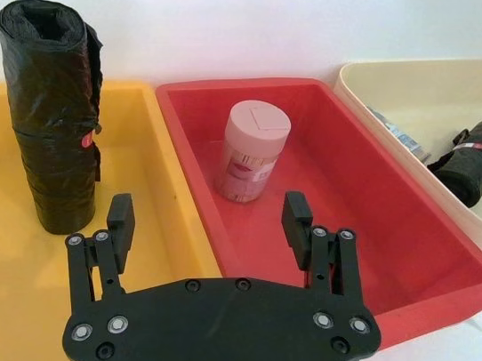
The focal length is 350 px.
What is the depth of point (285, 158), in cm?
39.4
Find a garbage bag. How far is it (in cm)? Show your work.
Pixel: (52, 111)
Edge pixels: (12, 121), (98, 110)
Apparent size = sqrt((98 - 12)**2 + (121 - 110)**2) = 87 px
Actual size ~ 4.9 cm
Distance = focal length * actual size / apparent size = 350 * 4.9 / 87 = 19.7 cm
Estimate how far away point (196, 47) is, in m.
0.314
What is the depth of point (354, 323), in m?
0.113
